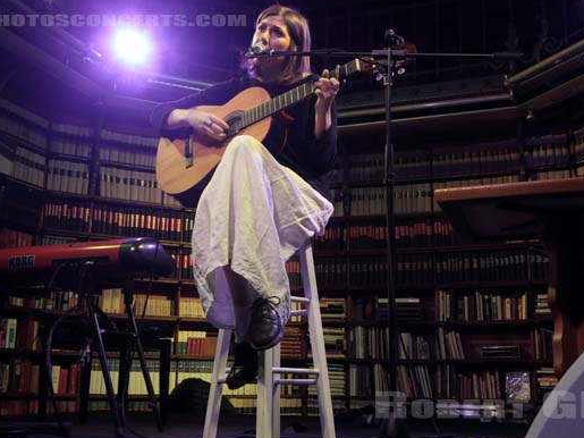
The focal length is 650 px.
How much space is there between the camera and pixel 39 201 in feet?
15.8

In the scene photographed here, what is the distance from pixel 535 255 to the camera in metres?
4.64

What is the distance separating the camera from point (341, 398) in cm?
488

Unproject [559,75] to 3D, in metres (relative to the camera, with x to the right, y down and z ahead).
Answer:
(1.72, -0.92, 4.13)

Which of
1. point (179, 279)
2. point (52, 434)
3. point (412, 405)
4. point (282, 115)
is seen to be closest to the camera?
point (282, 115)

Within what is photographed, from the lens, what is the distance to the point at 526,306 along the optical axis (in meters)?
4.58

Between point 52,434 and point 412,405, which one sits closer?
point 52,434

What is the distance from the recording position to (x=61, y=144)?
5.14 m

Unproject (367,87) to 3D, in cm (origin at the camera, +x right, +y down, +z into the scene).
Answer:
(63, -108, 533)

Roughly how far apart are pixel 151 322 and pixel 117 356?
39cm

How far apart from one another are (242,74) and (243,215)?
93cm

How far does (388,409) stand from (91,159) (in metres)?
3.90

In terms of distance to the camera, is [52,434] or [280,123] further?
[52,434]

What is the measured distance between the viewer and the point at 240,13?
18.5 ft

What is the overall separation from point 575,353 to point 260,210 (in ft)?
2.89

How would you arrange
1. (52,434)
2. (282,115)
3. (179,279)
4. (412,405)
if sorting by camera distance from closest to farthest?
(282,115) < (52,434) < (412,405) < (179,279)

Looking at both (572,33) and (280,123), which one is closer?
(280,123)

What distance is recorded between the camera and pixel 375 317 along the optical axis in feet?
16.2

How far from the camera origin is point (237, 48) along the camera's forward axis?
18.5 ft

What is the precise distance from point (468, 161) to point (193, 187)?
3.61m

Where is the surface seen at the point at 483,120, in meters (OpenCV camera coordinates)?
(1.41, -0.72, 4.74)

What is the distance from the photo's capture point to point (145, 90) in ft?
17.4

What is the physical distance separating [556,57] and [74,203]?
11.9ft
